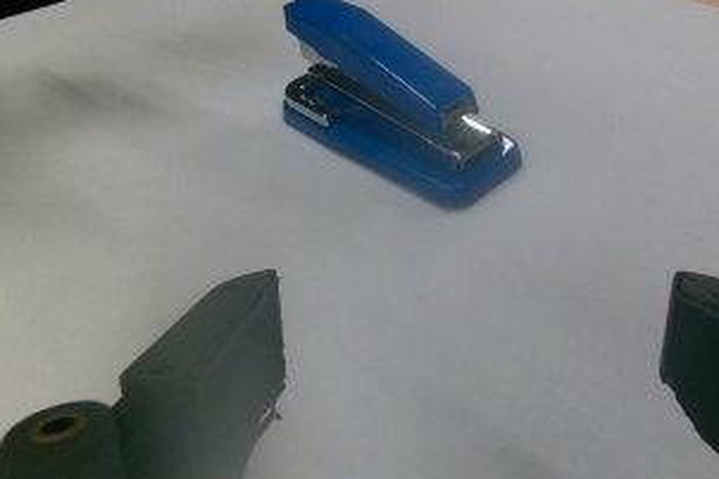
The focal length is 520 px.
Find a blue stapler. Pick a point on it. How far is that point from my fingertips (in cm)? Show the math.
Where the fingertips would meet: at (466, 296), depth: about 11.2 cm
Blue stapler: at (379, 103), depth: about 24.0 cm
Ahead = object depth - fingertip depth = 24.0 - 11.2 = 12.8 cm
Right of the fingertips: about -3.0 cm
Down from the fingertips: about -8.2 cm
Distance = sqrt(ahead^2 + right^2 + down^2) = sqrt(12.8^2 + (-3.0)^2 + (-8.2)^2) = 15.5 cm
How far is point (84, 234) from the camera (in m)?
0.232
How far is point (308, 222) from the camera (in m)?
0.223
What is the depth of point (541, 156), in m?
0.242
